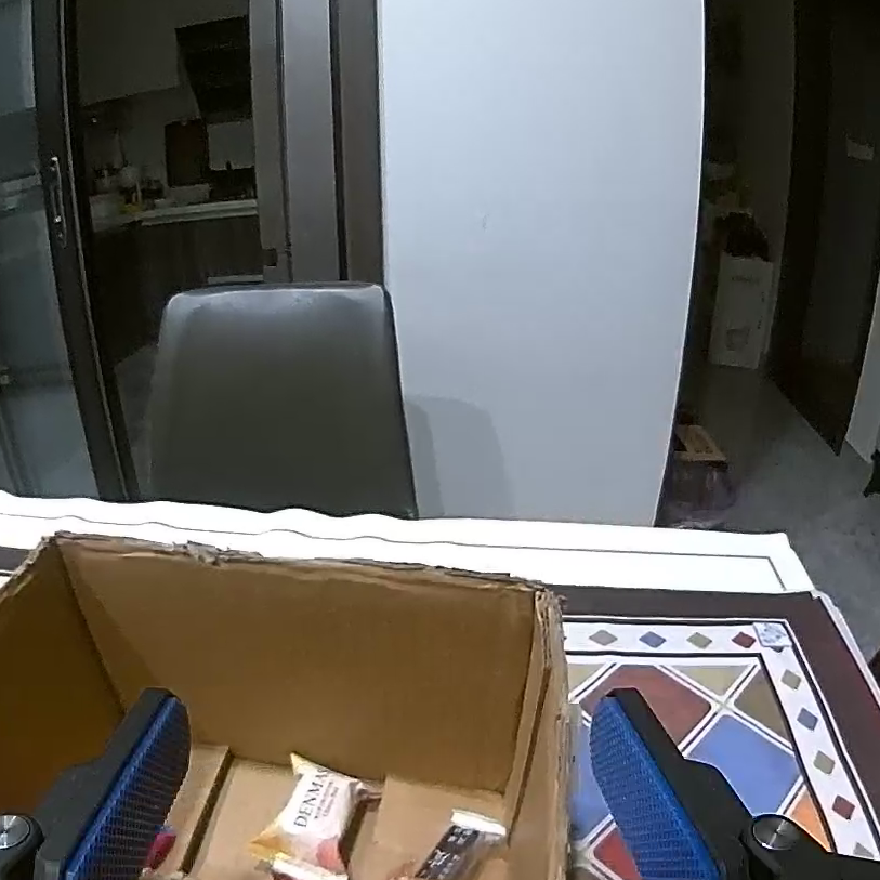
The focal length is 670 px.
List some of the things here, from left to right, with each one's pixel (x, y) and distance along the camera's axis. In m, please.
black chair: [274, 396]; 0.983 m
cardboard box: [739, 328]; 2.993 m

